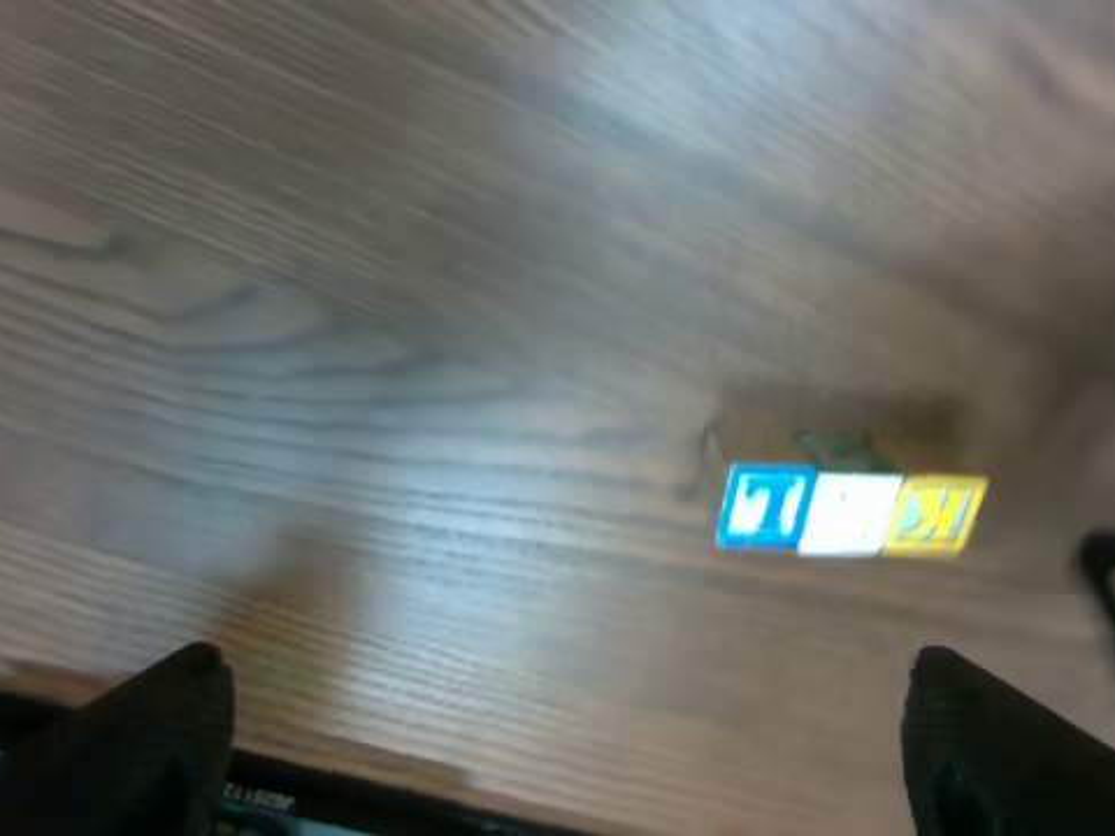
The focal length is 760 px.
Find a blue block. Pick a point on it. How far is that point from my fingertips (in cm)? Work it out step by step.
Where the fingertips would meet: at (552, 687), depth ≈ 9.5 cm
Blue block: at (770, 488), depth ≈ 25.1 cm
Forward = object depth - fingertip depth = 25.1 - 9.5 = 15.6 cm
Right of the fingertips ≈ 7.1 cm
Down from the fingertips ≈ -1.1 cm
Straight-line distance = sqrt(forward^2 + right^2 + down^2) = sqrt(15.6^2 + 7.1^2 + (-1.1)^2) = 17.2 cm
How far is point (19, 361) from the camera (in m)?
0.245
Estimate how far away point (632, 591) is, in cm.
30.2
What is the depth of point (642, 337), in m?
0.257
